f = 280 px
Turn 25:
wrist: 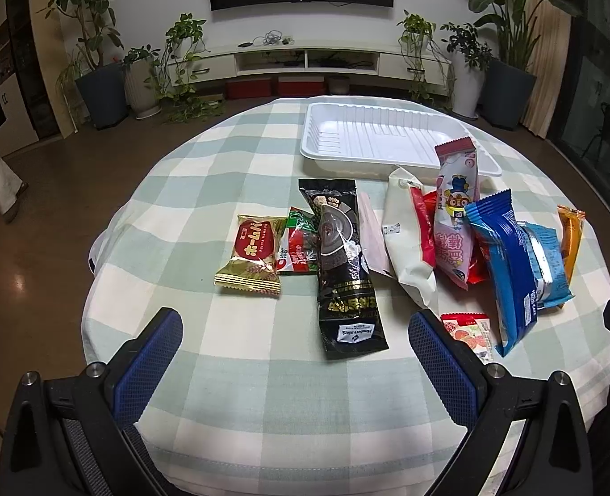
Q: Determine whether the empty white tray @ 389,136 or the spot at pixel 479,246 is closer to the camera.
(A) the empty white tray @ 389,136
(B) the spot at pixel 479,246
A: (B) the spot at pixel 479,246
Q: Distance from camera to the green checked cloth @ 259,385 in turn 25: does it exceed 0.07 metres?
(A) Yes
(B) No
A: (A) Yes
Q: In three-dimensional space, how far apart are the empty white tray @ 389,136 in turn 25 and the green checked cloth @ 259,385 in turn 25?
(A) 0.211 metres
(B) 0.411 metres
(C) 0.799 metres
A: (B) 0.411 metres
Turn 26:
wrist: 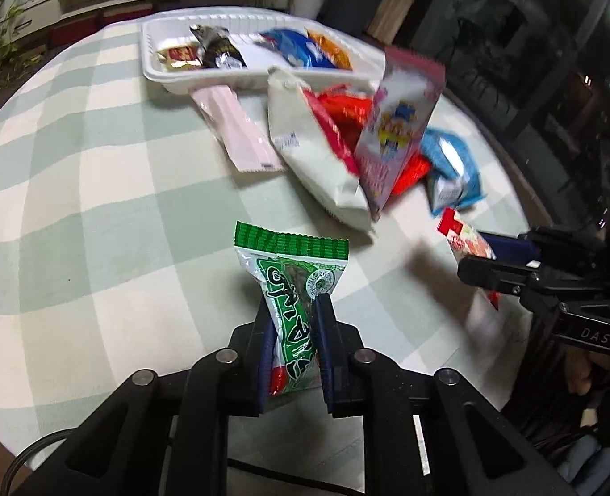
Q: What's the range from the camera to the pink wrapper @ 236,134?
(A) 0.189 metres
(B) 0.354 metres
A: (A) 0.189 metres
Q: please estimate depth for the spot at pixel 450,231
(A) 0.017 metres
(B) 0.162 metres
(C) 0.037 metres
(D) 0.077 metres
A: (B) 0.162 metres
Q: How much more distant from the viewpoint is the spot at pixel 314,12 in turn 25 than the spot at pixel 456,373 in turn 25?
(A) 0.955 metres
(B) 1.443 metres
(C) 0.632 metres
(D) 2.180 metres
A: (B) 1.443 metres
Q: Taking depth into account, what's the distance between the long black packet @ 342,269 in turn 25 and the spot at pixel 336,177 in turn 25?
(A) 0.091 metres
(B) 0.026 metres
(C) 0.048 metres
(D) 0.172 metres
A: (D) 0.172 metres
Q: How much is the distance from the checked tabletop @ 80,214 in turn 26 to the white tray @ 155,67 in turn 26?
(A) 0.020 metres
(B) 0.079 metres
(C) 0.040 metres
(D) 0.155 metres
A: (D) 0.155 metres
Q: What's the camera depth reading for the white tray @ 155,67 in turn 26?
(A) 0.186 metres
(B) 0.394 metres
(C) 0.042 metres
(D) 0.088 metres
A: (A) 0.186 metres
